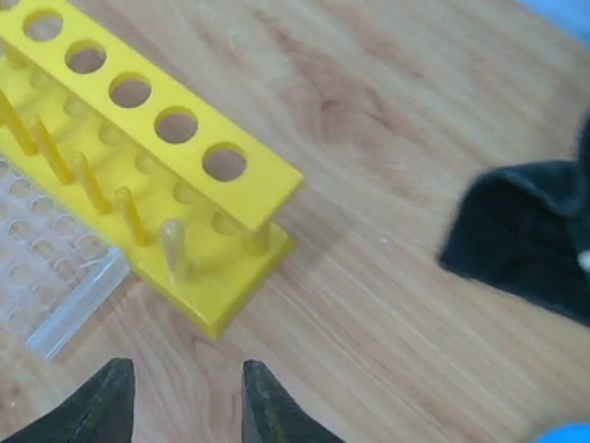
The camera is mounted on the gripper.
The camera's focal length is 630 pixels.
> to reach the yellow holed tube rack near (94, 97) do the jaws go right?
no
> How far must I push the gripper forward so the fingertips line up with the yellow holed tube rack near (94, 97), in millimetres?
200 millimetres
